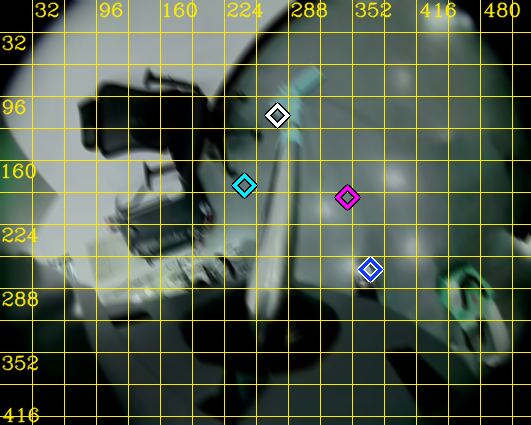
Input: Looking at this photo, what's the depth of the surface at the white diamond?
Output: Somewhere near 26.6 inches.
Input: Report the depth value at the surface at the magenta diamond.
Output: About 22.6 inches from the camera.
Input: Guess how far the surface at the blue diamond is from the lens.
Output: It's about 21.2 inches away.
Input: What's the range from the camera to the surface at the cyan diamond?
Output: The depth is 39.8 inches.
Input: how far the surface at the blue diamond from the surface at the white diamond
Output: Just about 42.0 inches.
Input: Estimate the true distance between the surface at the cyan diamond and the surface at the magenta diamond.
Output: Somewhere around 29.4 inches.
